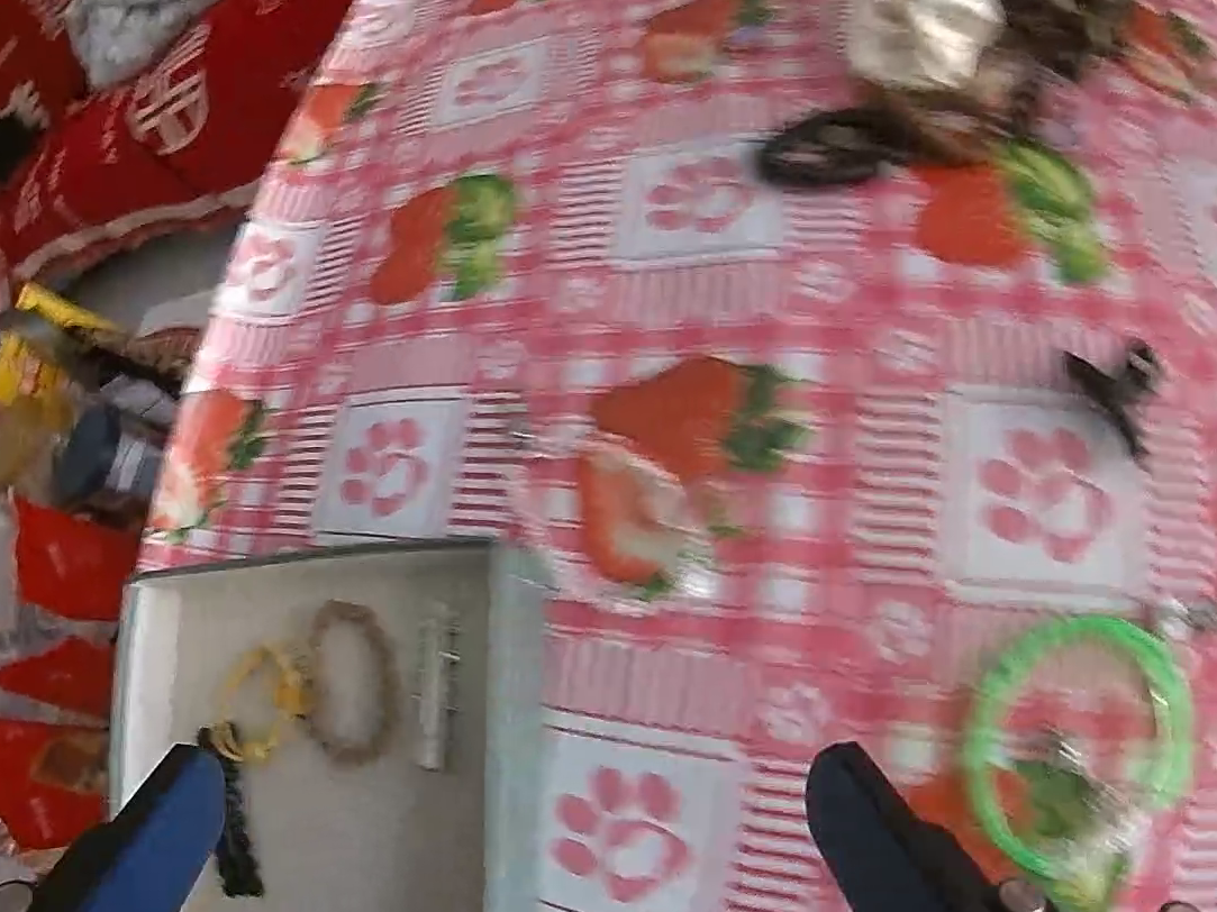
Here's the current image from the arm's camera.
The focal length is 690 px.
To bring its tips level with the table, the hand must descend 100 mm.
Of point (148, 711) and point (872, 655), point (148, 711) is higher.
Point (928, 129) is 16 mm above the table.
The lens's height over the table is 219 mm.
